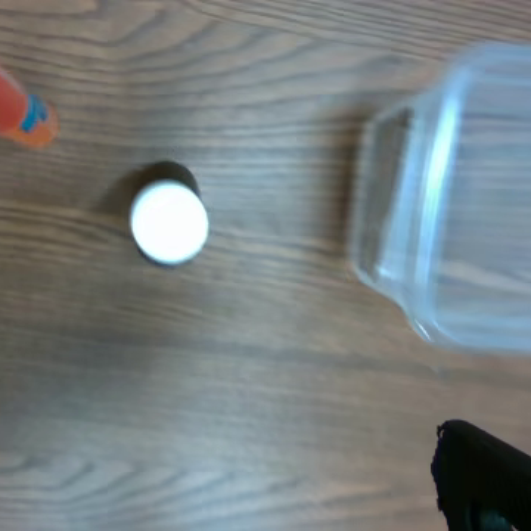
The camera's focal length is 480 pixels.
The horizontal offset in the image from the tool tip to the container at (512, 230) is 206 millimeters to the right.
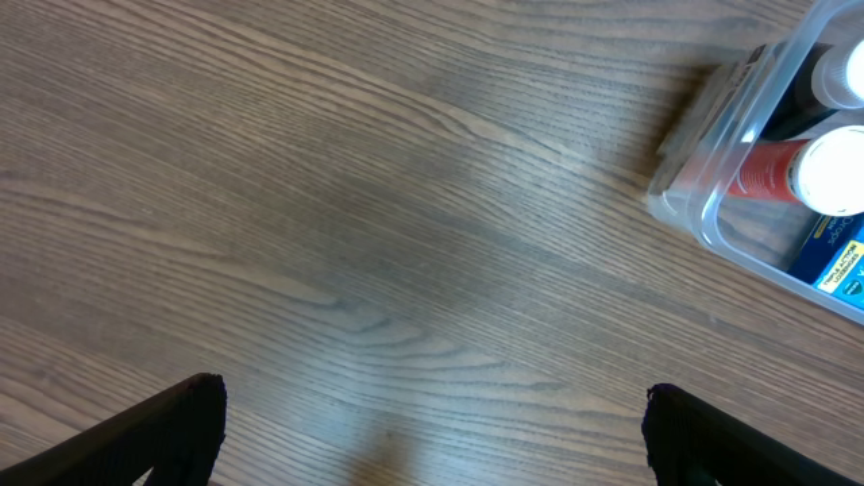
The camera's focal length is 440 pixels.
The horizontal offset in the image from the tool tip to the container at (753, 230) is 227 millimeters to the right.
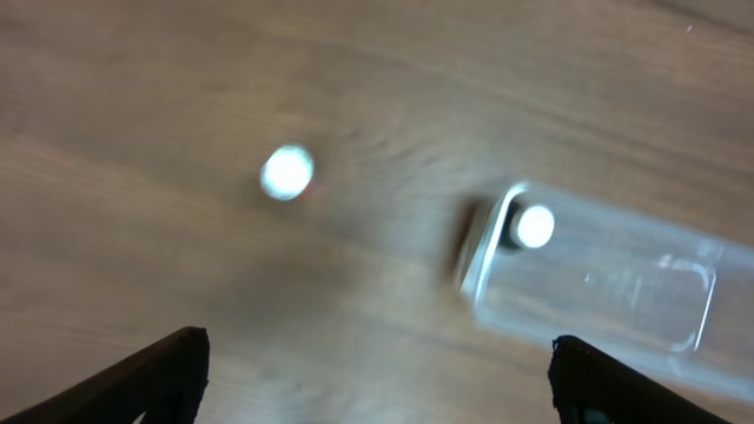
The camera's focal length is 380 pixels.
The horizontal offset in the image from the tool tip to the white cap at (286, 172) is 68 millimeters to the left.
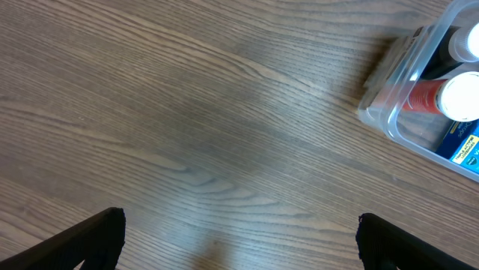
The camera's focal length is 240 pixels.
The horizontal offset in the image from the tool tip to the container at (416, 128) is 226 millimeters to the right.
